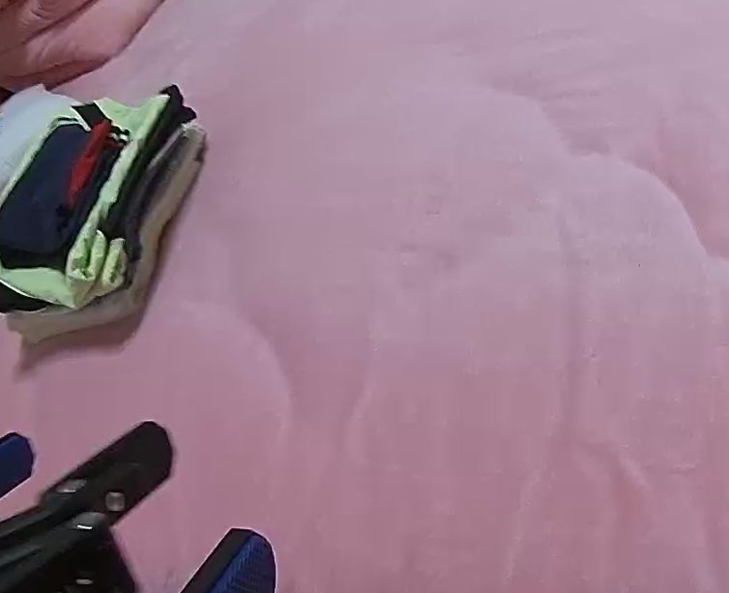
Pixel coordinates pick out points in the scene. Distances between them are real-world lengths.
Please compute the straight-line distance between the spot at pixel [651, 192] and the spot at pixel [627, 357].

Around 0.190 m.

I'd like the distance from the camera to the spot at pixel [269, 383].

Roughly 0.639 m from the viewpoint.

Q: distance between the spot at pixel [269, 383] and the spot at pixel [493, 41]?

Roughly 0.541 m.

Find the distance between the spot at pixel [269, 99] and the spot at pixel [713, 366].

It comes to 0.758 m.

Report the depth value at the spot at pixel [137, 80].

Its depth is about 1.242 m.

